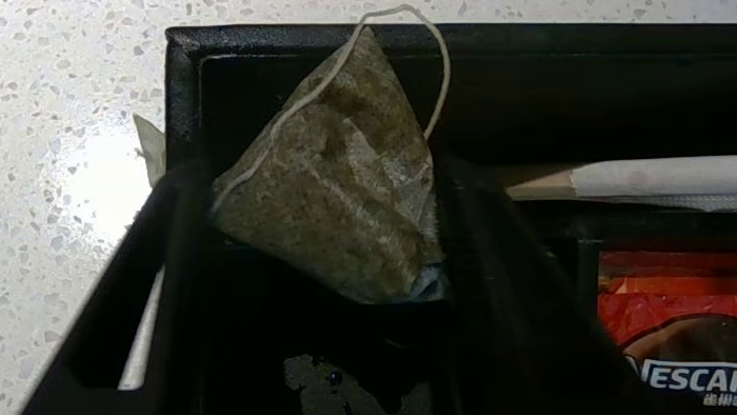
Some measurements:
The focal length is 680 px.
Query: How far away from the viewer does the grey-green tea bag at (340, 194) sit in mm? Leave out the unit.
Result: 121
Query: Which is further into the scene, point (516, 237) or the red sachet at (719, 373)?
Result: red sachet at (719, 373)
Query: What is the Euclidean distance between the red sachet at (719, 373) and point (716, 217) in mm? Leave out the unit.
Result: 44
Query: Point (513, 220) to the grey-green tea bag at (340, 194), how far in mm? Leave out the unit.
Result: 30
